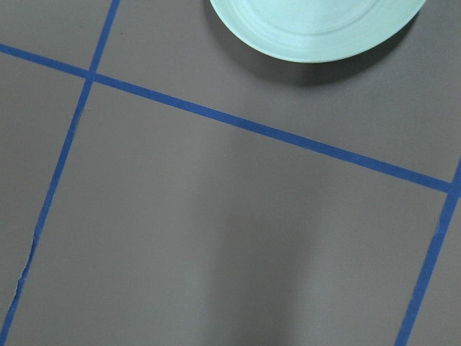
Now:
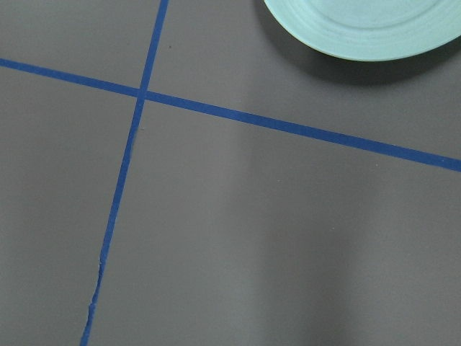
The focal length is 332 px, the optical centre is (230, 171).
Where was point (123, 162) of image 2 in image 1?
[66, 140]
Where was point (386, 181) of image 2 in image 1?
[308, 173]
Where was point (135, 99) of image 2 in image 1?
[83, 80]
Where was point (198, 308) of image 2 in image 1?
[128, 286]
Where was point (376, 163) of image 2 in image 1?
[301, 157]
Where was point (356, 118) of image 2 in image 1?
[287, 114]
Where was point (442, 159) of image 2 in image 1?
[357, 156]
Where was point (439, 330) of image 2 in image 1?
[346, 312]
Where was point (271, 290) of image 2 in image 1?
[198, 270]
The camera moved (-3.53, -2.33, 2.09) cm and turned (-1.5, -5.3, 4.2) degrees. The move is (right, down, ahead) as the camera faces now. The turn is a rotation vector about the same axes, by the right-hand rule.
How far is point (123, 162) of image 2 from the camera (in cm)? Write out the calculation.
In image 1: (66, 140)
Lens distortion: small
With the camera's turn undone = (66, 140) rotated by (1.5, 5.3, -4.2) degrees = (100, 143)
Parallax in x = 100 − 123 = -23 px
Pixels from centre = 100 − 230 = -130 px
Depth = (focal length × move right − pixels from centre × move ahead) / parallax = (332 × (-3.53) − (-130) × 2.09) / (-23) = (-1171.96 − (-271.7)) / (-23) = -900.26 / (-23) = 39.1 cm
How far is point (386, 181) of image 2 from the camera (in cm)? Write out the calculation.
In image 1: (308, 173)
Lens distortion: small
With the camera's turn undone = (308, 173) rotated by (1.5, 5.3, -4.2) degrees = (341, 157)
Parallax in x = 341 − 386 = -45 px
Pixels from centre = 341 − 230 = 111 px
Depth = (focal length × move right − pixels from centre × move ahead) / parallax = (332 × (-3.53) − 111 × 2.09) / (-45) = (-1171.96 − 231.99) / (-45) = -1403.95 / (-45) = 31.2 cm
